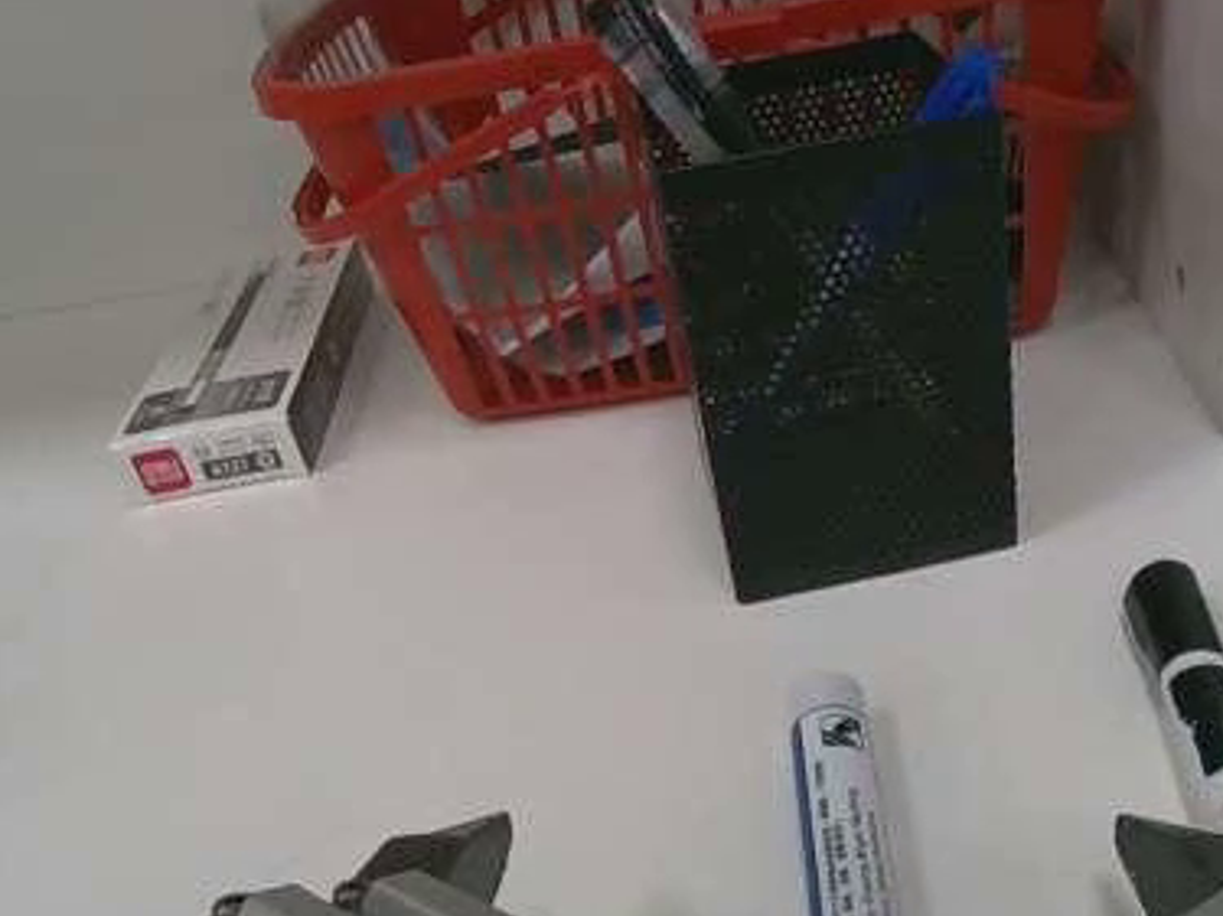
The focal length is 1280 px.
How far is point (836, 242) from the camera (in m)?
0.264
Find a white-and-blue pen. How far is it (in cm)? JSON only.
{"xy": [836, 806], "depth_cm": 23.8}
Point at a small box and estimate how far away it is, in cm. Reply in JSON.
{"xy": [249, 360], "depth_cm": 42.5}
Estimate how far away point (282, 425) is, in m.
0.391
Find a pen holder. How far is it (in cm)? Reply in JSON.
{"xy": [836, 343], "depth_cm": 27.8}
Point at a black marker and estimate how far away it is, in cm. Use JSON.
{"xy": [1211, 712], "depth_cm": 24.6}
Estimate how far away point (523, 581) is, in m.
0.336
